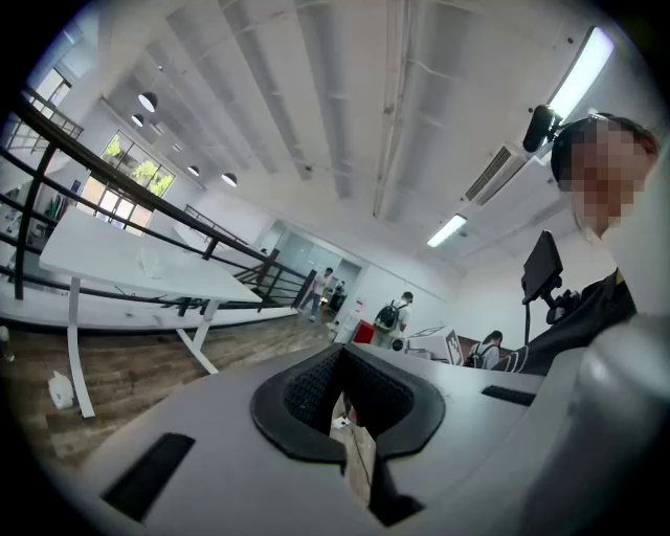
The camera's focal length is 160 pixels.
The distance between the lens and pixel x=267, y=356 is 190.9 centimetres.
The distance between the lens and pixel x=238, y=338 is 190.1 centimetres.
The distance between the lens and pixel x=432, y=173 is 255.4 centimetres.
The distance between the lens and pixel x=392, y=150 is 232.1 centimetres.
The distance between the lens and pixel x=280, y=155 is 453.8 centimetres.
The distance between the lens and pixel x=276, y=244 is 679.6 centimetres.
